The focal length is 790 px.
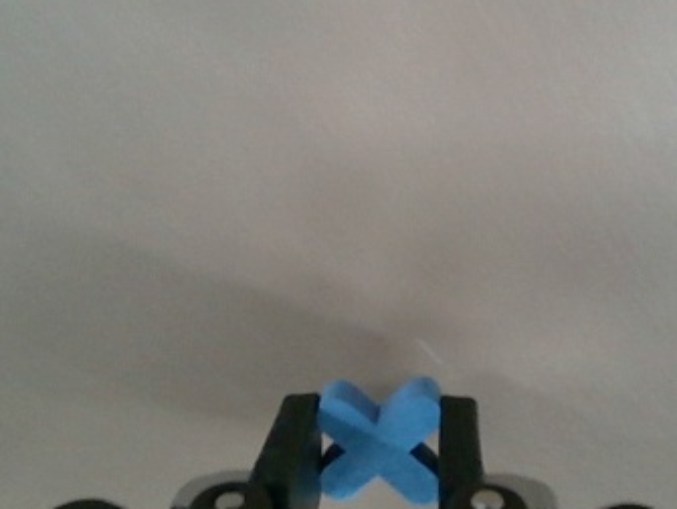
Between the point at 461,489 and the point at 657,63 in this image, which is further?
the point at 657,63

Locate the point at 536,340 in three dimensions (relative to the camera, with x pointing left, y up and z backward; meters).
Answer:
(-0.045, -0.019, -0.174)

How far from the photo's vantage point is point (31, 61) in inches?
6.79

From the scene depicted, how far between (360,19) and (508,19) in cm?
3.1

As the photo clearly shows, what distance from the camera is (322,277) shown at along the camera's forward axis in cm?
17.7

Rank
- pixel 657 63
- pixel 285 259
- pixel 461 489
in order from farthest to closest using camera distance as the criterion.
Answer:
pixel 285 259
pixel 657 63
pixel 461 489

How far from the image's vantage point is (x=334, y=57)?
0.536ft

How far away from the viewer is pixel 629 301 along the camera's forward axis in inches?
6.66

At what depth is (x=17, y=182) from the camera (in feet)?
0.591

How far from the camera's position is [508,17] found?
6.15 inches

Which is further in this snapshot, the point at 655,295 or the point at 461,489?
the point at 655,295

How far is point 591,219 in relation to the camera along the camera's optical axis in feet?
0.543

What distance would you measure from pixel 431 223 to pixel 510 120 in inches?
1.11

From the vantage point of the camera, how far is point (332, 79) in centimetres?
16.5

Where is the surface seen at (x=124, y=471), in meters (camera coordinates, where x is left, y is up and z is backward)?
(0.050, -0.051, -0.196)

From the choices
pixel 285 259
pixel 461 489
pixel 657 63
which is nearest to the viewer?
pixel 461 489

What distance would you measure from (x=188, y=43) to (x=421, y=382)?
8.5cm

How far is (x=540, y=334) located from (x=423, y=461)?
0.042m

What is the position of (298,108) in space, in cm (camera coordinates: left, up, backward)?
(0.8, 3.1, -16.7)

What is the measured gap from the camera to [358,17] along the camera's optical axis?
6.32 inches

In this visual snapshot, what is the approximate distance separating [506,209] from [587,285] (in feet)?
0.082

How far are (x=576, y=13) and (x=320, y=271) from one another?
79mm
